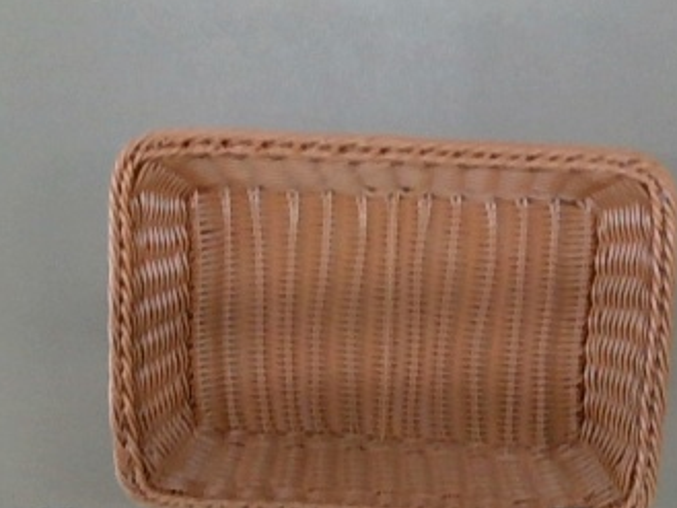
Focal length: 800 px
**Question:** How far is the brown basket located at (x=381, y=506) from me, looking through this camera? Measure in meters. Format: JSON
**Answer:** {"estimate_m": 0.507}

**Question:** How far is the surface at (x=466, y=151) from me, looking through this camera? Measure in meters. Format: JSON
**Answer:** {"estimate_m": 0.470}

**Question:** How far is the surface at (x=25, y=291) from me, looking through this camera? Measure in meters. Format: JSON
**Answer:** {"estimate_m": 0.562}

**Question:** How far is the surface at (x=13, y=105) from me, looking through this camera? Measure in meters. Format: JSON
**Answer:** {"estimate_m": 0.543}

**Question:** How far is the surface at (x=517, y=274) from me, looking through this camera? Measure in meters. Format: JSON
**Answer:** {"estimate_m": 0.532}

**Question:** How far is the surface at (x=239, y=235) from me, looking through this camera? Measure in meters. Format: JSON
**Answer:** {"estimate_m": 0.539}

